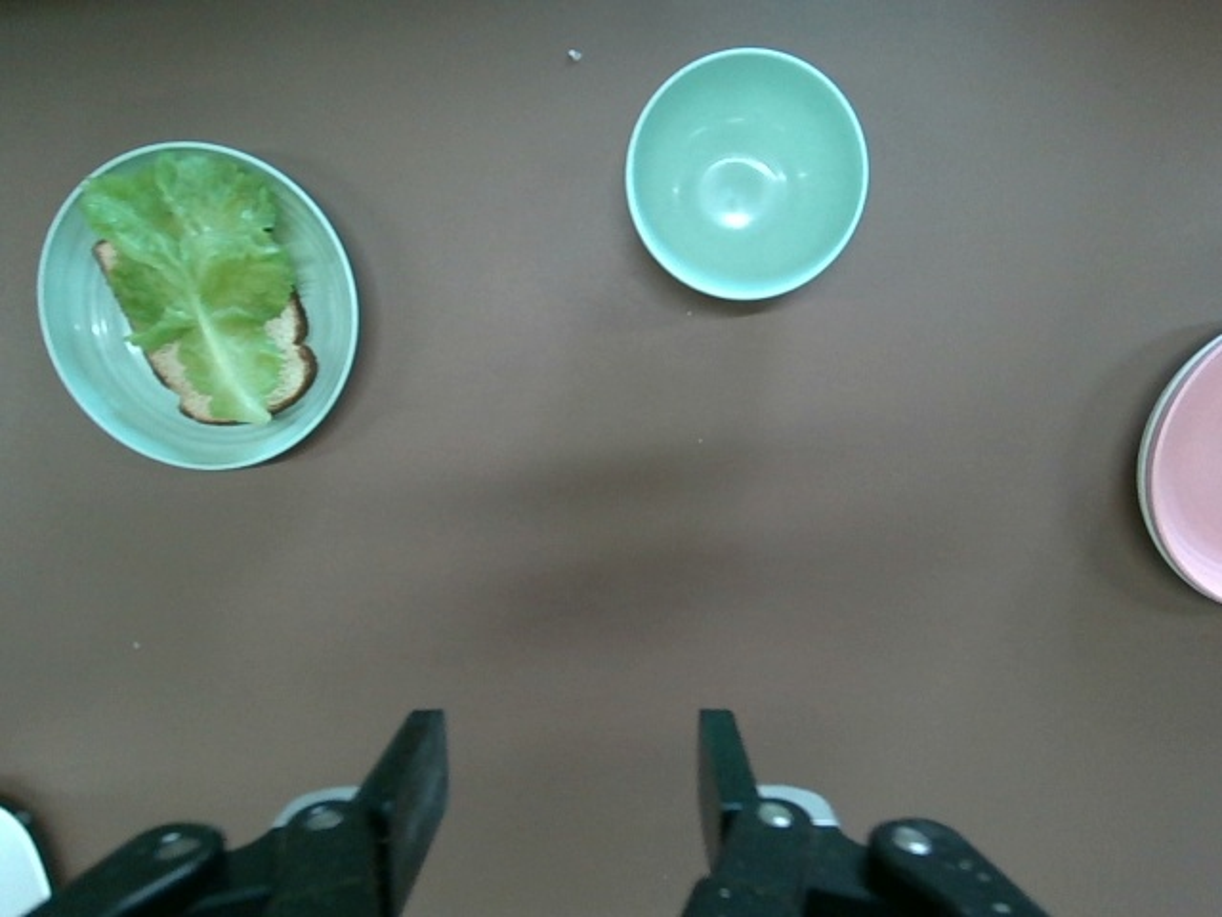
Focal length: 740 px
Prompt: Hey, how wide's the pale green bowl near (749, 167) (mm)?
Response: approx. 133 mm

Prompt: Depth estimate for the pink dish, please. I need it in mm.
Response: approx. 473 mm

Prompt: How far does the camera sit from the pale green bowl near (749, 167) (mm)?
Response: approx. 442 mm

